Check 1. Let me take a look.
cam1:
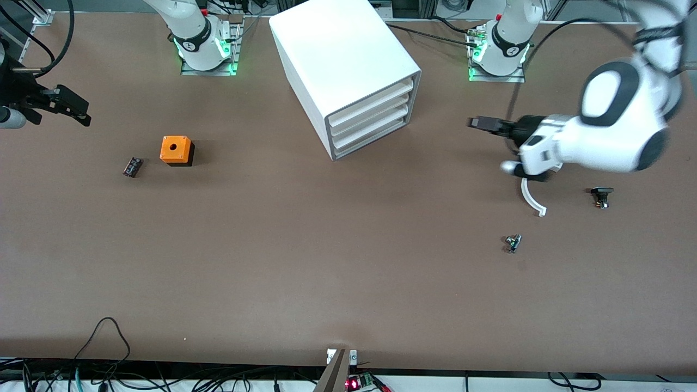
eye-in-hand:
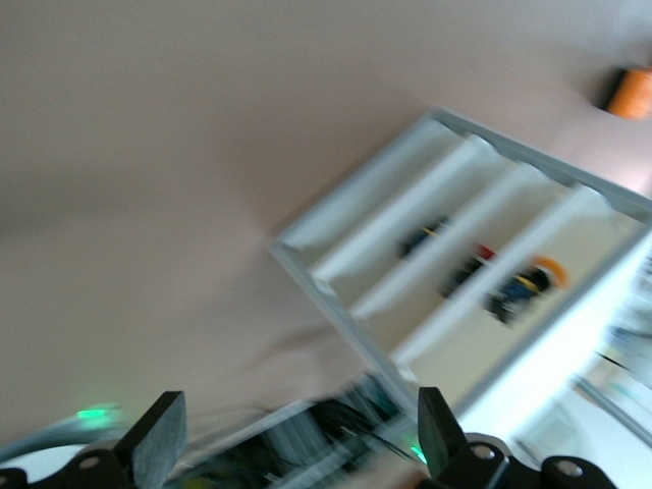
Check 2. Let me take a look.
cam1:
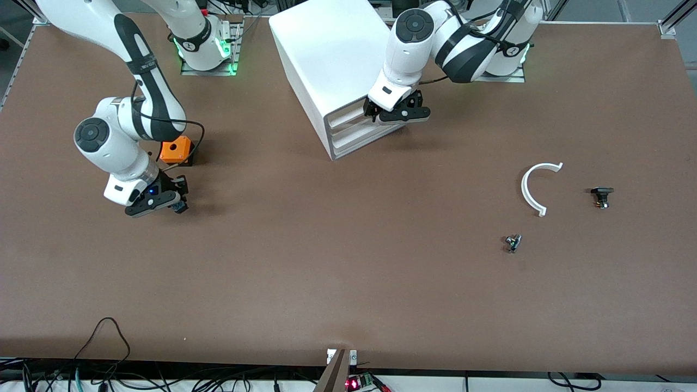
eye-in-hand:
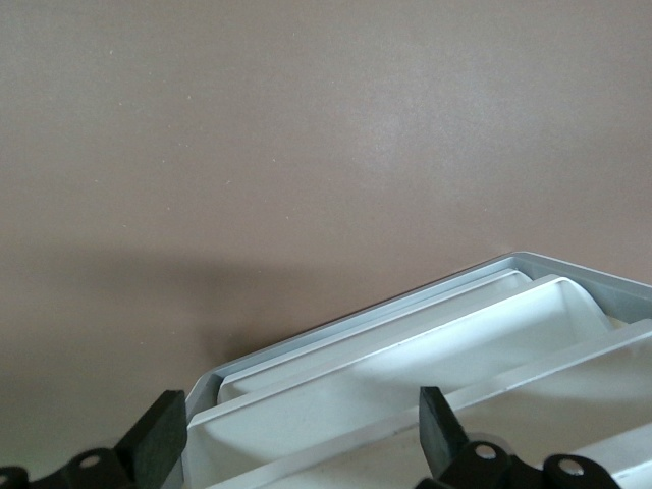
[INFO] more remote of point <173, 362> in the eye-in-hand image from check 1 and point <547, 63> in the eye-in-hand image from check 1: point <547, 63> in the eye-in-hand image from check 1
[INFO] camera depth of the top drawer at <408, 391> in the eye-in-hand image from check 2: 23.8 centimetres
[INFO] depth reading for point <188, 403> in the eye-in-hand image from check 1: 59.9 centimetres
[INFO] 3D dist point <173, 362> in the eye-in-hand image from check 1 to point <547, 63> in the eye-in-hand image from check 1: 71.4 centimetres
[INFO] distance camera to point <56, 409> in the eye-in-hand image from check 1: 46.3 centimetres
